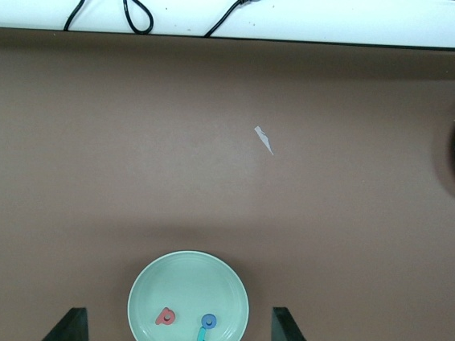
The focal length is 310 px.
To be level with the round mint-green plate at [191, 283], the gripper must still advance 13.9 inches.
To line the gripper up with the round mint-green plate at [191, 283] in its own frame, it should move 0.2 inches to the left and 4.6 inches down.
